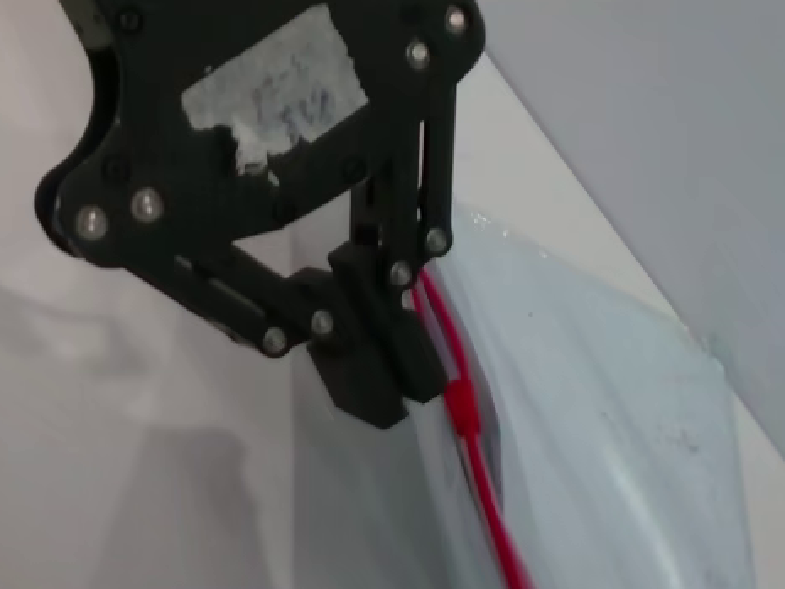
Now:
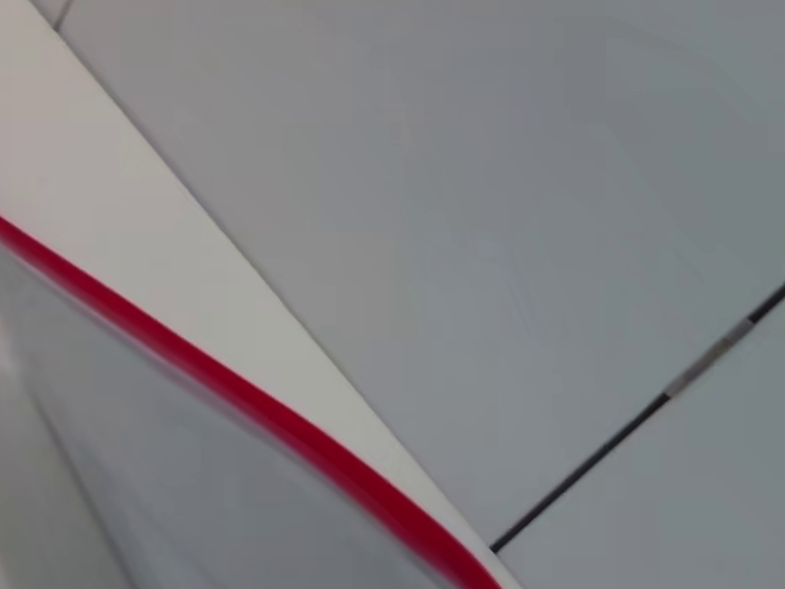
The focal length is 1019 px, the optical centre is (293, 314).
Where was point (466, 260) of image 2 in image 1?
out of view
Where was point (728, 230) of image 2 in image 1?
out of view
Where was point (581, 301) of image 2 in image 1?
out of view
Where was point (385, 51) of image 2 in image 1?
out of view
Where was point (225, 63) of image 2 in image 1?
out of view
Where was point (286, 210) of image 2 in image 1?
[622, 117]
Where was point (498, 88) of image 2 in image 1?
out of view
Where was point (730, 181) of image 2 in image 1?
out of view
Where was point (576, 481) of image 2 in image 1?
out of view
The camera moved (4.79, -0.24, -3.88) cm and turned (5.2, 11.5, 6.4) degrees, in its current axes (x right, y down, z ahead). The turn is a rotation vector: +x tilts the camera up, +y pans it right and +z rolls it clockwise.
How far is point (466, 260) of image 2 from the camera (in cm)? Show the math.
In image 1: out of view, so can't triangulate
Depth by eye ≈ 46.3 cm
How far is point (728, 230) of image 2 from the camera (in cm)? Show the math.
In image 1: out of view, so can't triangulate
Depth by eye ≈ 37.9 cm
